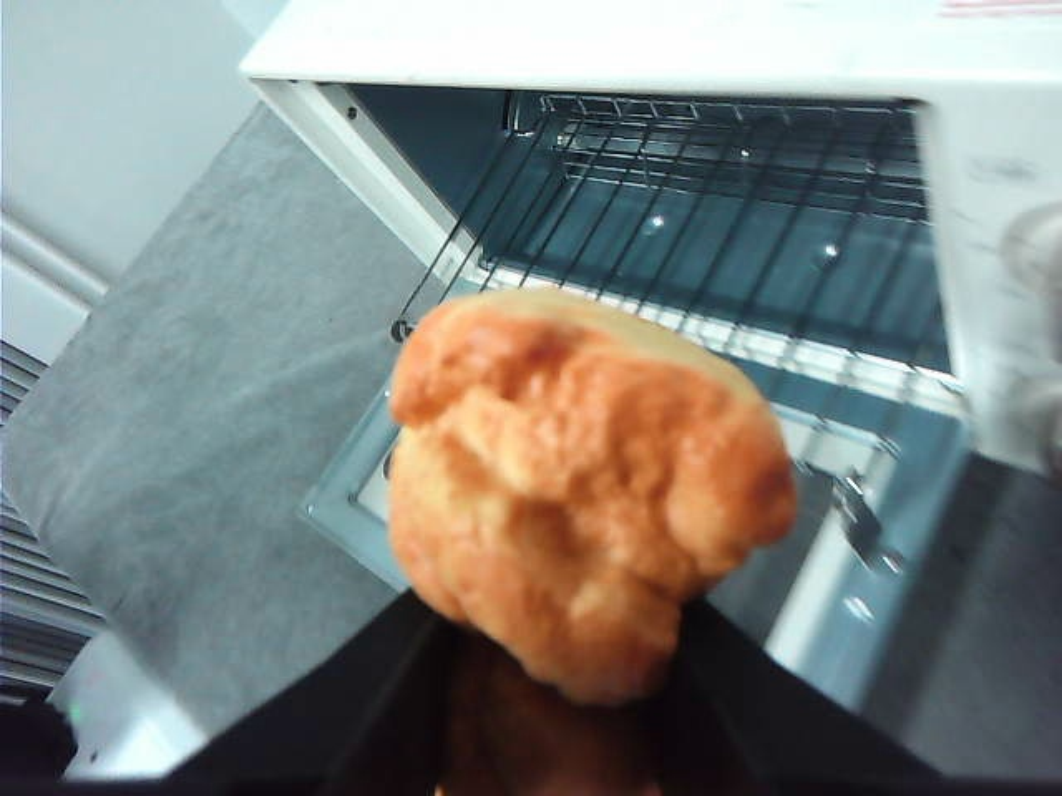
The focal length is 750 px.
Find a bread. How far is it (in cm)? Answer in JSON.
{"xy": [581, 490], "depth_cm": 8.2}
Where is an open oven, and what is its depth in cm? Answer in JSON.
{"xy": [664, 40], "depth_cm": 19.4}
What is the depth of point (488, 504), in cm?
8.2
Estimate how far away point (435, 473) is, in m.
0.085
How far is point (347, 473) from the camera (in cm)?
46.9
